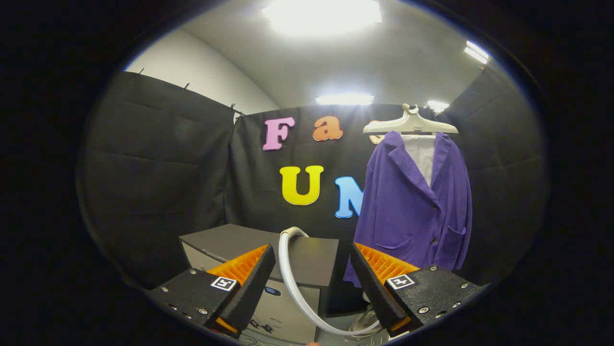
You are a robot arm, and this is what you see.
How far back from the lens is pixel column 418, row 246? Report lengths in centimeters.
35.1 cm

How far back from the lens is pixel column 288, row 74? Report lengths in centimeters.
201.3 cm

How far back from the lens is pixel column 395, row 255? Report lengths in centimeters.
36.7 cm

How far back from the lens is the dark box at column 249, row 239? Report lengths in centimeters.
51.1 cm

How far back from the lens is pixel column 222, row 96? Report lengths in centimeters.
128.4 cm

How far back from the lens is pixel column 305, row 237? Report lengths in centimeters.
56.3 cm

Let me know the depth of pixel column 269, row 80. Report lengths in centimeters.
211.1 cm

